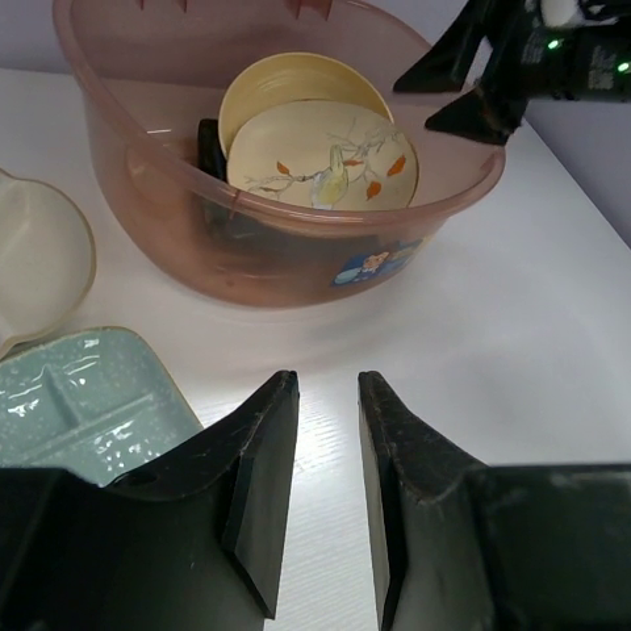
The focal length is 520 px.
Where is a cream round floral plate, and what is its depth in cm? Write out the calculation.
Pixel: (313, 154)
Opposite edges: (234, 140), (417, 170)
Span in the image = √((417 - 234)² + (170 - 140)²) = 185 px
Physical span ≈ 19.1 cm
Depth = focal length × physical span / span in the image = 520 × 19.1 / 185 = 53.7 cm
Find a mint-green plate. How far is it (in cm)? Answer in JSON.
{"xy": [88, 404], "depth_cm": 37.7}
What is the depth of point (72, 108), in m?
0.559
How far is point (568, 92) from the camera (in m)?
0.400
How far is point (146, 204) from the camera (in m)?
0.425
